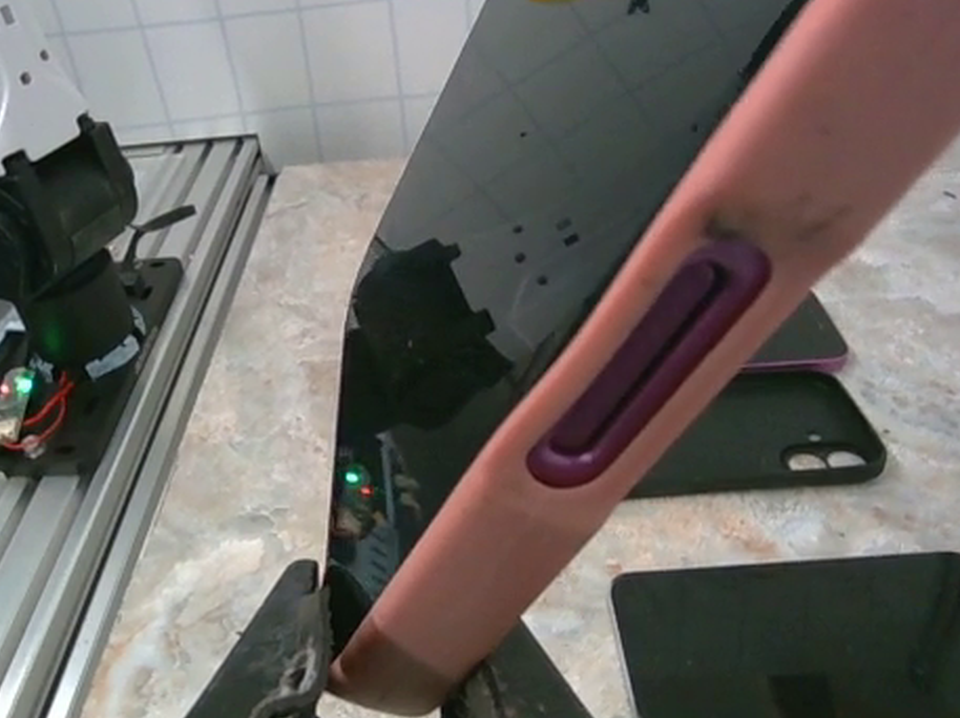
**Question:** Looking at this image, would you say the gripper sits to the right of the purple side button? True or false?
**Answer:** false

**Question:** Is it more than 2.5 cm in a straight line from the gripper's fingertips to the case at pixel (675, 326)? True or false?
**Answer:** true

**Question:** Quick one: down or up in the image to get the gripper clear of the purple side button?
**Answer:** down

